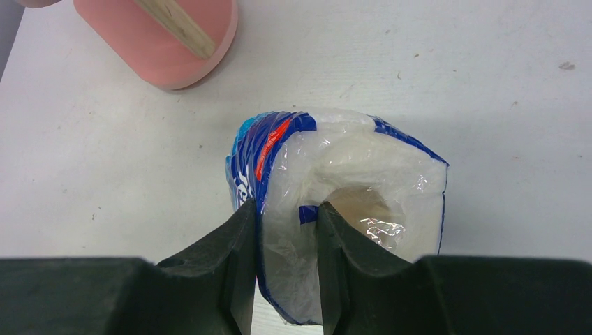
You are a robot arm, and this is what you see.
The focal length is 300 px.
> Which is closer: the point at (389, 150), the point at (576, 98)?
The point at (389, 150)
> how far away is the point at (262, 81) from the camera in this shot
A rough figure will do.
Around 39 cm
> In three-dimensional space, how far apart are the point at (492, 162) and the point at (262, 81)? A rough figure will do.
Around 27 cm
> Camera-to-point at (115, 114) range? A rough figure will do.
Around 47 cm
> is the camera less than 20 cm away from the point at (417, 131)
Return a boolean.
False
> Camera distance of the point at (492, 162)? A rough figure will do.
Around 28 cm
